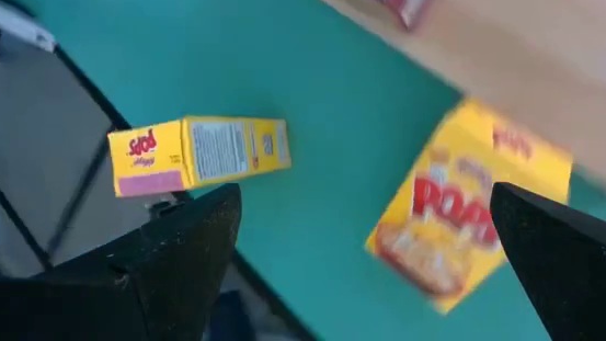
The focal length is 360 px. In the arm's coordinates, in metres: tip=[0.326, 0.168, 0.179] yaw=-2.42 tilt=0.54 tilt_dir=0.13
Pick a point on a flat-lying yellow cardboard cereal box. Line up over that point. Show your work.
Flat-lying yellow cardboard cereal box: pixel (468, 209)
Where the gripper would land: (446, 166)
Gap right in the image ~ 0.012 m
Gap up in the image ~ -0.024 m
Image right, in the arm's axes = (cos(yaw), sin(yaw)) = (cos(-2.42), sin(-2.42)) = (-0.751, -0.661)
Image up, in the arm's axes = (-sin(yaw), cos(yaw)) = (0.661, -0.751)
Move = gap right * image right + gap up * image up = 0.012 * (-0.751, -0.661) + (-0.024) * (0.661, -0.751) = (-0.025, 0.010) m
New position = tip + move = (0.326, 0.168) + (-0.025, 0.010) = (0.301, 0.178) m
Length of the move = sqrt((-0.025)**2 + 0.010**2) = 0.027 m
Lined up already (within 0.02 m)? 0.027 >= 0.02, so no
